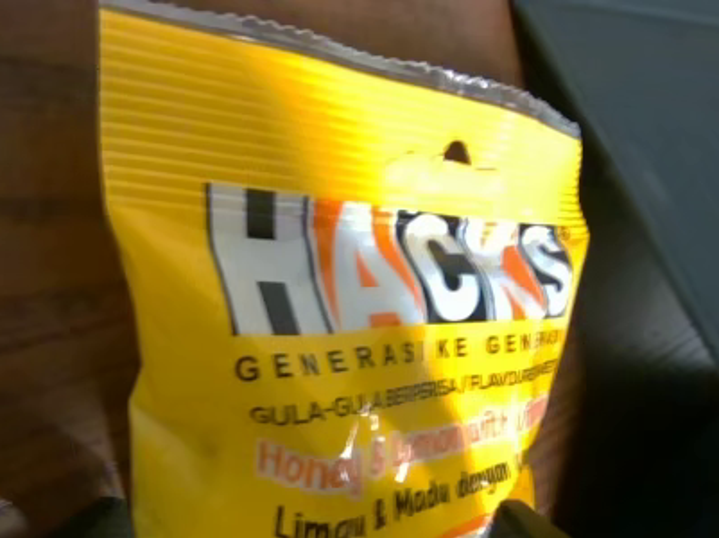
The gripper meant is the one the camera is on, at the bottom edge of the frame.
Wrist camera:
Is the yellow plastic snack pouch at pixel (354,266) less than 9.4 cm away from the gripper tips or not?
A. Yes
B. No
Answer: A
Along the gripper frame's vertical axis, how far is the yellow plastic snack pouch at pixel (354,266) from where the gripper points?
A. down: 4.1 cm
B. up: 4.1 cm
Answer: B
